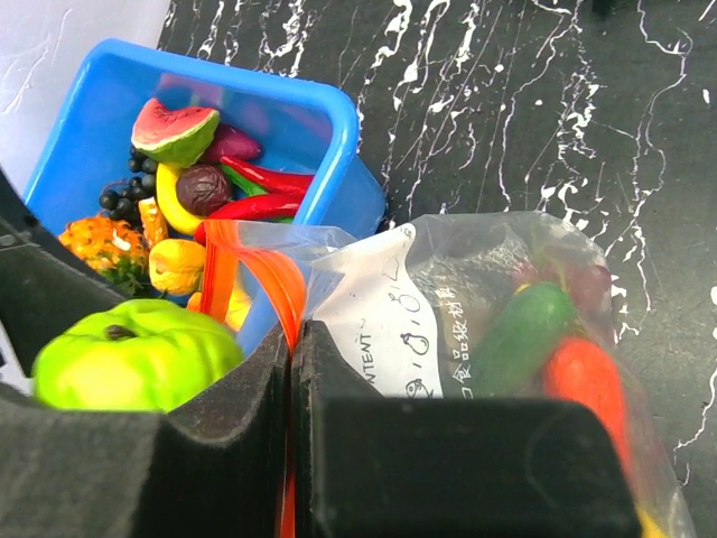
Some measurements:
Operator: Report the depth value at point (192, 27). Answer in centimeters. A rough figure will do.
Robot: Point (192, 27) sits about 64 centimeters away.
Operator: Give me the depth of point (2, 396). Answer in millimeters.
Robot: I'd say 121 millimeters.
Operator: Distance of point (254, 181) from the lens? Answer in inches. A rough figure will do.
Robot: Depth: 18 inches.
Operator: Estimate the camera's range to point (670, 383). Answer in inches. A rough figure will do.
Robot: About 12 inches from the camera.
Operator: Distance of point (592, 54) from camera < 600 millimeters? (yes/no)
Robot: yes
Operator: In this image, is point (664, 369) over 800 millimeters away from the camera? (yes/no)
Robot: no
